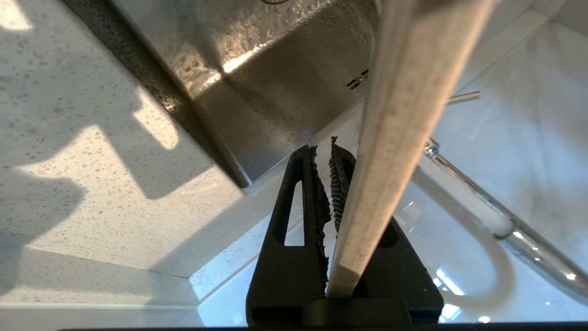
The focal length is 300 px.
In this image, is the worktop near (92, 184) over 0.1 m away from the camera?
Yes

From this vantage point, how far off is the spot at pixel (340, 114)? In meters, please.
Estimated at 0.449 m.

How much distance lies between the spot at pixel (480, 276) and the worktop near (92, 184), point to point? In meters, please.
The distance is about 0.486 m.

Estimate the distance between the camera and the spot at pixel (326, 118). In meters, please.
Around 0.450 m.

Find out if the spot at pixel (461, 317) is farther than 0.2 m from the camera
Yes

